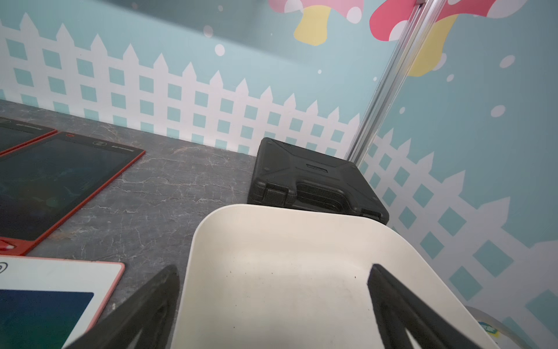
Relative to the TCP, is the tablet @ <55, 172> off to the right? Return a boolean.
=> false
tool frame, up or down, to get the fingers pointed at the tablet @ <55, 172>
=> down
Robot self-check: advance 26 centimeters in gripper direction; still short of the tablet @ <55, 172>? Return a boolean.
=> false
